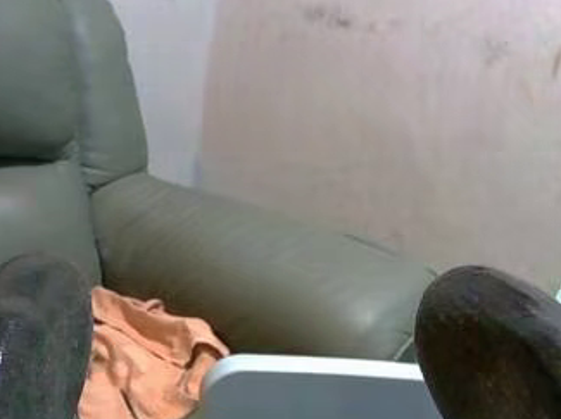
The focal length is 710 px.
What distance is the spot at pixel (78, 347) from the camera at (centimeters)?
The spot at pixel (78, 347) is at a depth of 9 centimeters.

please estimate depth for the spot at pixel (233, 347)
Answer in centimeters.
The depth of the spot at pixel (233, 347) is 93 centimeters.

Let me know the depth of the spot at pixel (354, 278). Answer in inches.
The camera sees the spot at pixel (354, 278) at a depth of 36 inches.

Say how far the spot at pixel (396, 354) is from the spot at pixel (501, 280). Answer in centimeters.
The vector from the spot at pixel (396, 354) to the spot at pixel (501, 280) has a length of 78 centimeters.

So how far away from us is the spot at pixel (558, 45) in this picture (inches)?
The range from the camera to the spot at pixel (558, 45) is 44 inches.

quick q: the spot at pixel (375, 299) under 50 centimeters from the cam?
No

